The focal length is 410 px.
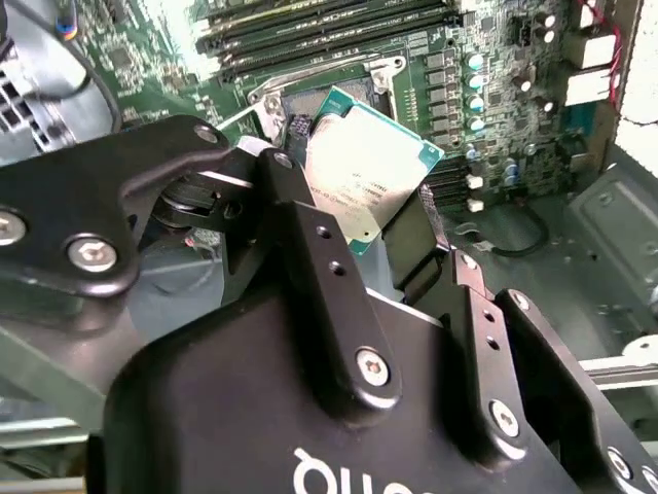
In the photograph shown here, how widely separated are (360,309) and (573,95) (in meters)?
0.227

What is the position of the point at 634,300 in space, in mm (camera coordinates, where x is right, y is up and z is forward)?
(150, -27, 196)

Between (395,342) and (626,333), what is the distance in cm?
17.7

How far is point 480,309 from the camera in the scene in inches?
4.00

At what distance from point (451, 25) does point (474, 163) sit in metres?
0.087

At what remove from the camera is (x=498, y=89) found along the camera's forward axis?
0.847 ft

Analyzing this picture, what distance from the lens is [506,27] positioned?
236 mm

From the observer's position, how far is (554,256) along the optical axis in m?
0.258

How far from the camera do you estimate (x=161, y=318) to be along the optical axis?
12.02 inches

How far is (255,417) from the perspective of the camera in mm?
58

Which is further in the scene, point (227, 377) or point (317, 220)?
point (317, 220)

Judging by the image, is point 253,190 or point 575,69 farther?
point 575,69

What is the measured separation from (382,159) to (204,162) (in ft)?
0.219

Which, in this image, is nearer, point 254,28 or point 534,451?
point 534,451

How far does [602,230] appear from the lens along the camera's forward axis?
0.225 m

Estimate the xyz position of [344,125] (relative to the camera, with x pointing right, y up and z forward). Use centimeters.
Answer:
(0.6, 4.0, 13.5)

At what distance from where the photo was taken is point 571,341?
208mm

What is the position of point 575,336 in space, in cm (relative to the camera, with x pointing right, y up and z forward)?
(12.9, -4.7, 21.0)

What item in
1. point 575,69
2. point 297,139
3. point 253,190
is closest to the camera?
point 253,190

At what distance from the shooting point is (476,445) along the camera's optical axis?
70 mm

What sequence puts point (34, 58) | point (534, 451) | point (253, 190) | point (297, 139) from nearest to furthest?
point (534, 451) → point (253, 190) → point (297, 139) → point (34, 58)

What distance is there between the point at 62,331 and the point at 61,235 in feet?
0.049

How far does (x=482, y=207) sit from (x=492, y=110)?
7.6cm
